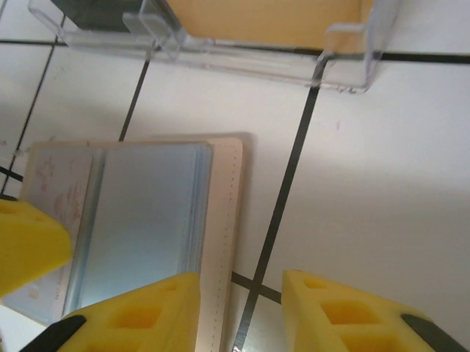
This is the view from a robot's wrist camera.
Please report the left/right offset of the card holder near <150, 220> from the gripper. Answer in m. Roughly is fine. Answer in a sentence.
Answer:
Laterally, the card holder near <150, 220> lies away from the gripper tips by 0.04 m left.
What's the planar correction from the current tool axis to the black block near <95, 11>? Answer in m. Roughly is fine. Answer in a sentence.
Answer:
In the gripper frame, pointing the fingers straight at the black block near <95, 11> calls for a shift of 0.08 m left and 0.09 m up.
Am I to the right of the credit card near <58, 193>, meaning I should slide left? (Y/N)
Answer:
Y
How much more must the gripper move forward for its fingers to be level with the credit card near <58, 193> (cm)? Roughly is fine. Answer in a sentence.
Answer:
The approach depth from the fingertips to the credit card near <58, 193> is about 8 cm.
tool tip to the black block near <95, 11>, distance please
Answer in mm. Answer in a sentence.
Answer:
The distance from the fingertips to the black block near <95, 11> is 173 mm.
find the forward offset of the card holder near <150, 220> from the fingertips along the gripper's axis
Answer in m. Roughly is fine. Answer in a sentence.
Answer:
The fingertips would draw level with the card holder near <150, 220> after a forward move of 0.04 m.
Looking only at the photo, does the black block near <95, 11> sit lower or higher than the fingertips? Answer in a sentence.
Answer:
In the photo, the black block near <95, 11> appears higher than the fingertips.
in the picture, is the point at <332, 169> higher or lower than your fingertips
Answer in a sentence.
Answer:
In the picture, the point at <332, 169> appears higher than the fingertips.
